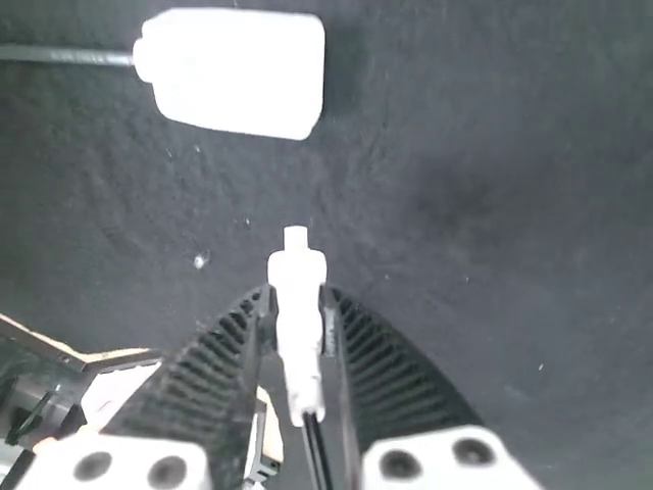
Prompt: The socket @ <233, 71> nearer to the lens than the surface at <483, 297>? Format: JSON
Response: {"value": true}

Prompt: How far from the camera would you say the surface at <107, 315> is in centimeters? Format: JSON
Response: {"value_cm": 23.2}

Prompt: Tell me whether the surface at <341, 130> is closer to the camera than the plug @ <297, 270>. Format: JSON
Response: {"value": false}

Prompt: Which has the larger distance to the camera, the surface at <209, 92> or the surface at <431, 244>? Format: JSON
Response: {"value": "surface at <431, 244>"}

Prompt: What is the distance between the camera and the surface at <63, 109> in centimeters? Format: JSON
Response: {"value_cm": 16.7}

